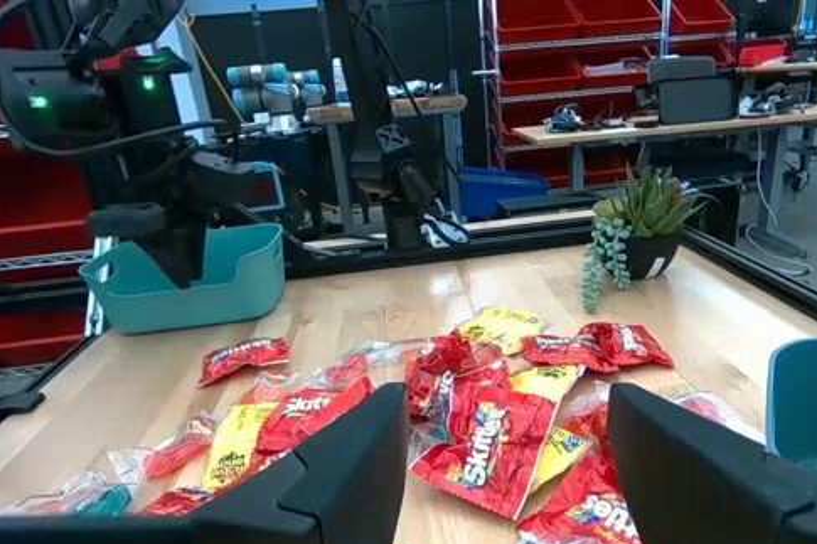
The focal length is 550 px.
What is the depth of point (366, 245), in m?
0.782
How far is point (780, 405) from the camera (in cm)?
29.9
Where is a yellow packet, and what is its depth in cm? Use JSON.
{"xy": [241, 426], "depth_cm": 38.8}
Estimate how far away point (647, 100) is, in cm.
260.1
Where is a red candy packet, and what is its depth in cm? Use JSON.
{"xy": [260, 352], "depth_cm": 50.9}
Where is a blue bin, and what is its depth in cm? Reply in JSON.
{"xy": [238, 292], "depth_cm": 59.7}
